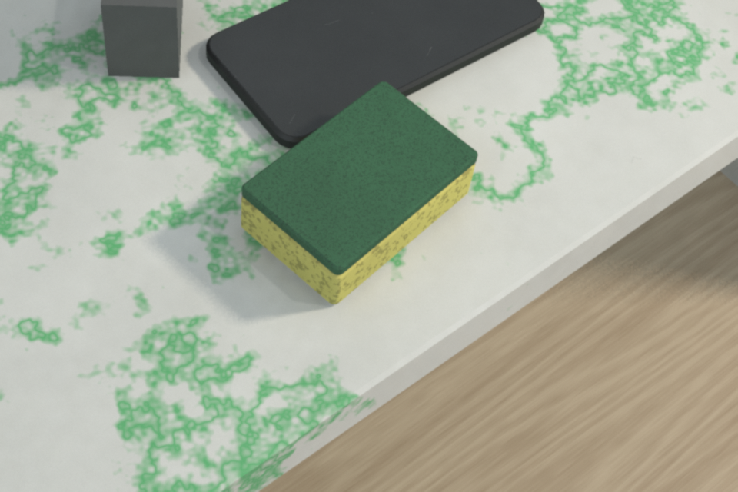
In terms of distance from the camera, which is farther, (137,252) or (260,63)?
(260,63)

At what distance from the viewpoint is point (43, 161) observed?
573 millimetres

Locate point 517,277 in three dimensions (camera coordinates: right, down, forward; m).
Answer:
(0.065, 0.014, 0.562)

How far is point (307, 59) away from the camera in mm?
611

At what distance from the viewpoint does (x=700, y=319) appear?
4.461ft

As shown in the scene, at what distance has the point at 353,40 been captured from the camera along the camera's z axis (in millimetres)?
620

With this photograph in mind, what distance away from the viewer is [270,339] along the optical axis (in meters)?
0.533

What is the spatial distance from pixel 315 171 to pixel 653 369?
0.849 meters

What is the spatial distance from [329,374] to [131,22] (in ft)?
0.602

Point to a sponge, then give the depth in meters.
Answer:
[357,191], 0.543 meters

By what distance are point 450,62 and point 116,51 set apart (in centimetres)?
15.7

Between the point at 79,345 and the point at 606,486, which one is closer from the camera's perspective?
the point at 79,345

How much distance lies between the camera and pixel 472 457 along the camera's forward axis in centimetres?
124.5

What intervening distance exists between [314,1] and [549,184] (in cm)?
14.8

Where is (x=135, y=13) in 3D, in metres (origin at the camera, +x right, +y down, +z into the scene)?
(-0.103, -0.103, 0.571)

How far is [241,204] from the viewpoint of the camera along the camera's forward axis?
54.8 centimetres

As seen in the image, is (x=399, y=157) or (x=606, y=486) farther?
(x=606, y=486)

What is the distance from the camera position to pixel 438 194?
555mm
